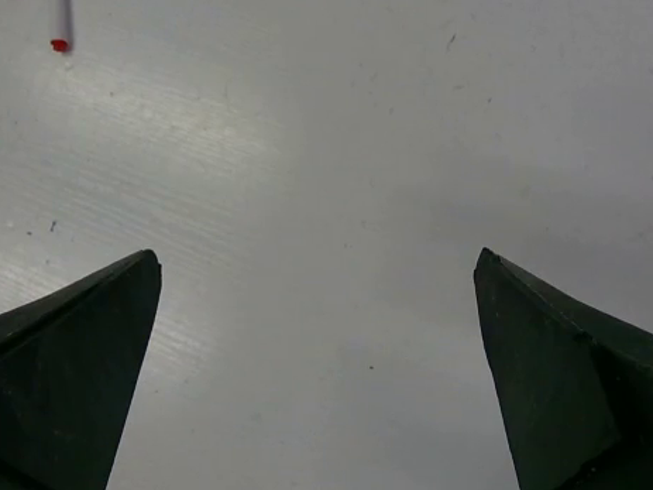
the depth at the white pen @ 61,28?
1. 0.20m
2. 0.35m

2.

